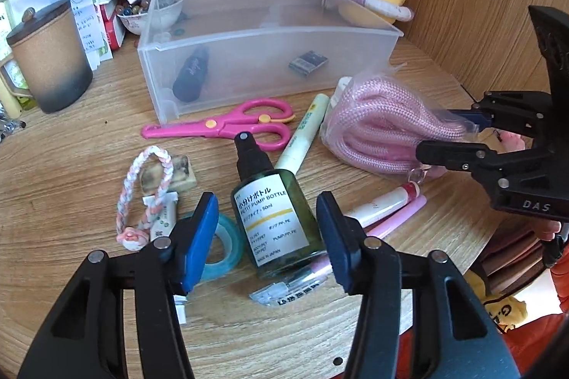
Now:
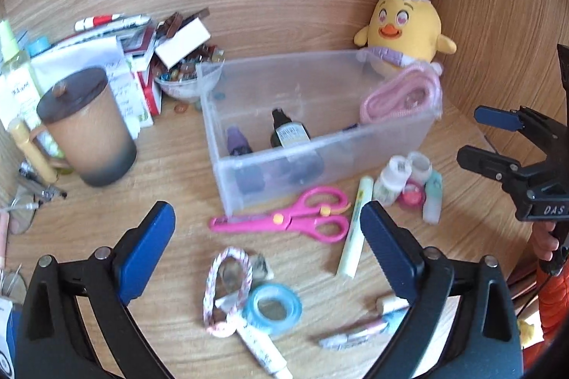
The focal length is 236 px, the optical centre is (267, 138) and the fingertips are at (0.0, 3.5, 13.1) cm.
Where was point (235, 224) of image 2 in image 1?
[166, 129]
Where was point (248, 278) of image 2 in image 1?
[167, 178]
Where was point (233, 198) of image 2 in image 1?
[165, 100]
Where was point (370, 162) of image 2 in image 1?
[324, 81]
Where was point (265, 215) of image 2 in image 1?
[198, 121]
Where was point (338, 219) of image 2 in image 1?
[279, 127]
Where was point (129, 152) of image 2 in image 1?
[83, 75]
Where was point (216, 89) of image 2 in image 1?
[176, 25]
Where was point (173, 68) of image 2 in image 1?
[134, 4]
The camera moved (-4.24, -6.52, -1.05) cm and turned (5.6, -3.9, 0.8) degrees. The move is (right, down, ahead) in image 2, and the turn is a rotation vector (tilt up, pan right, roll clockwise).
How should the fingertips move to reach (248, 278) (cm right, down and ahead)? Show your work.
Match in image 1: (167, 178)
Lens distortion: too large to triangulate
Depth ≈ 15.5 cm
Right of the camera ≈ -1.4 cm
Down from the camera ≈ 10.6 cm
From the fingertips = (right, down, depth) − fingertips = (-1.4, 10.6, 15.5) − (0.0, 3.5, 13.1) = (-1.4, 7.1, 2.4) cm
Is that point where the fingertips would close? no
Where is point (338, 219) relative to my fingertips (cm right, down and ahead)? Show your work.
Match in image 1: (279, 127)
Lens distortion: too large to triangulate
Depth ≈ 20.3 cm
Right of the camera ≈ 6.6 cm
Down from the camera ≈ 7.6 cm
From the fingertips = (right, down, depth) − fingertips = (6.6, 7.6, 20.3) − (0.0, 3.5, 13.1) = (6.6, 4.1, 7.2) cm
Is that point where the fingertips would close? no
